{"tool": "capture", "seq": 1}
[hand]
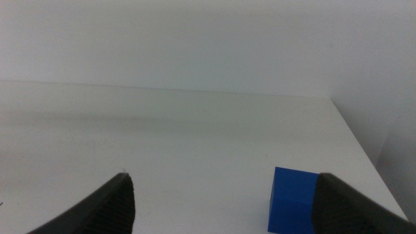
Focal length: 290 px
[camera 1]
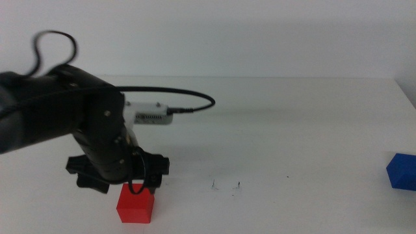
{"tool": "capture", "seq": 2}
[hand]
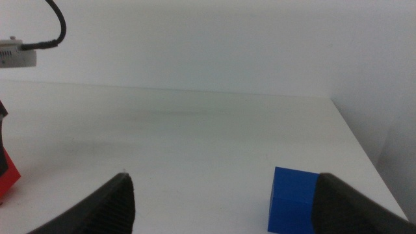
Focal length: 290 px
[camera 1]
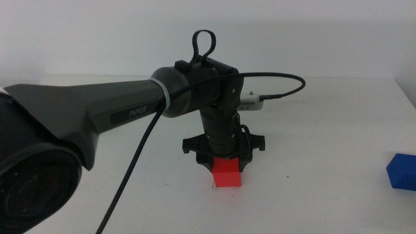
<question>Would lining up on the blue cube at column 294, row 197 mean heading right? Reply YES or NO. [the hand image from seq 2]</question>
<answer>YES</answer>
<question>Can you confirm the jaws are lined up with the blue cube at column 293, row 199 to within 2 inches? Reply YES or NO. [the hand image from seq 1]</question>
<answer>NO</answer>
